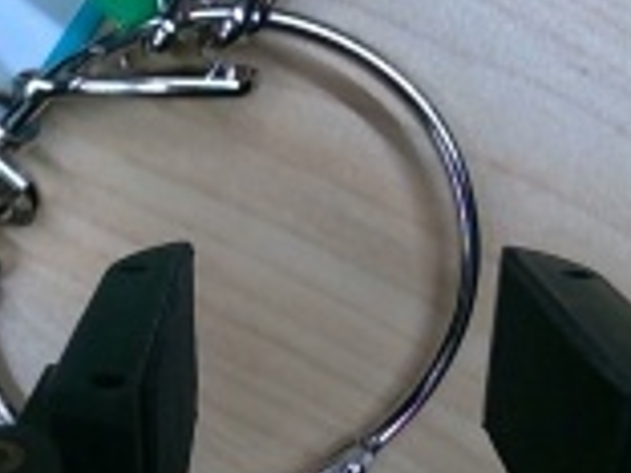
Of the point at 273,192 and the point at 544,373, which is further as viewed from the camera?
the point at 273,192

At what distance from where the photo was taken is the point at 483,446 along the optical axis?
163 millimetres

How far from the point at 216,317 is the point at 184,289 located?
0.156 ft

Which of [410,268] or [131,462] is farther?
[410,268]

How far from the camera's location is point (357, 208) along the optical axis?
0.511 feet

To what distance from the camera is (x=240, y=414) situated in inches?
6.09

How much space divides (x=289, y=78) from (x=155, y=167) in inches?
1.08

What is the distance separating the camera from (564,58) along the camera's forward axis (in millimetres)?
160

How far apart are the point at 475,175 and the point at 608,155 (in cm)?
2.5

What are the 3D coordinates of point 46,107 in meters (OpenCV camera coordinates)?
(-0.043, -0.020, 0.139)

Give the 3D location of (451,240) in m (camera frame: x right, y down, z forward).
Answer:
(0.024, 0.001, 0.159)

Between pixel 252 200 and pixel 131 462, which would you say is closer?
pixel 131 462

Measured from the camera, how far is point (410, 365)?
0.159 meters

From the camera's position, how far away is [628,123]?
16.3cm

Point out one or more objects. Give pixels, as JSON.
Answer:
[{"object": "ring", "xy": [451, 159]}]

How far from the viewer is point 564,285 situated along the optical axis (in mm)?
97

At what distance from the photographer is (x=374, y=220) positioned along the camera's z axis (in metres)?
0.156
